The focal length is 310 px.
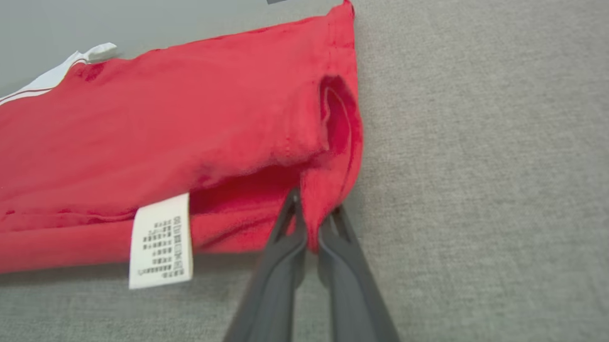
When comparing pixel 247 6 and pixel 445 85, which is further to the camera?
pixel 247 6

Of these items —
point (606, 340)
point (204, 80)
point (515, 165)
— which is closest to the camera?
point (606, 340)

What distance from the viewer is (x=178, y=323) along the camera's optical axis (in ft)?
0.430

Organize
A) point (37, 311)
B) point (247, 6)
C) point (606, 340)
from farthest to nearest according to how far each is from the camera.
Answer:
1. point (247, 6)
2. point (37, 311)
3. point (606, 340)

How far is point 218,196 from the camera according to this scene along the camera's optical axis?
0.148 m

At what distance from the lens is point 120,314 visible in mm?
141

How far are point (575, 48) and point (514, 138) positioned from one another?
8.5 cm

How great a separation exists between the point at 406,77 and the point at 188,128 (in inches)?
5.48

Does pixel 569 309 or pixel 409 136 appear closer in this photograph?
pixel 569 309

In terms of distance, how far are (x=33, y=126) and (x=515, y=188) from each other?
0.352m

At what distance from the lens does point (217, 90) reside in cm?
21.8

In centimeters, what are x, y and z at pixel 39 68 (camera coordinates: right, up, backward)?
(-67.2, 26.1, -78.2)

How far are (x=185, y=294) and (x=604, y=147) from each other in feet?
0.648

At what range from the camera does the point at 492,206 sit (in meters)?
0.124

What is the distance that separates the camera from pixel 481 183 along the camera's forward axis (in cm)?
13.2

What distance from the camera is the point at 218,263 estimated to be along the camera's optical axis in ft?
0.465

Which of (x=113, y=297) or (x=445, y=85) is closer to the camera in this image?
(x=113, y=297)

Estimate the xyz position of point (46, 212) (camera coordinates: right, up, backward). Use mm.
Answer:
(-145, -23, -172)

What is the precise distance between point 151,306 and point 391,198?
0.119 meters

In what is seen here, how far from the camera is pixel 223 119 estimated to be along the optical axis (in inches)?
7.67

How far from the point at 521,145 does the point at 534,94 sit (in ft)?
0.122

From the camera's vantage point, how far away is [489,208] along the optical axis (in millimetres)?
124

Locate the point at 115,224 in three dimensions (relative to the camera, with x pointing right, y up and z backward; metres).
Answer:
(-0.090, -0.026, -0.148)
